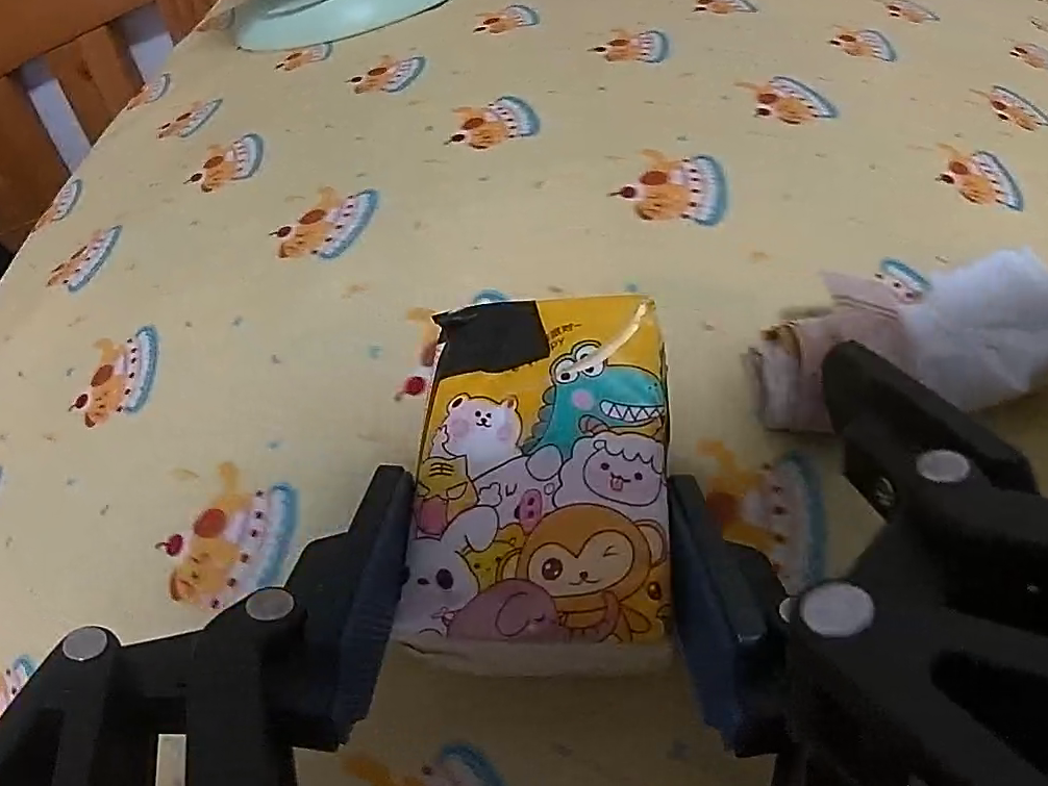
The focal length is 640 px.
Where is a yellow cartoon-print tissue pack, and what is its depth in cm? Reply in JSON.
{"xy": [548, 479], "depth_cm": 10.9}
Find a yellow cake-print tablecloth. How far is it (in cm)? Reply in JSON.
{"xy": [627, 93], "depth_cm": 24.9}
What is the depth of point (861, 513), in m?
0.12
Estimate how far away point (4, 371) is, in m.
0.19
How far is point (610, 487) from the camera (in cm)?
10.5
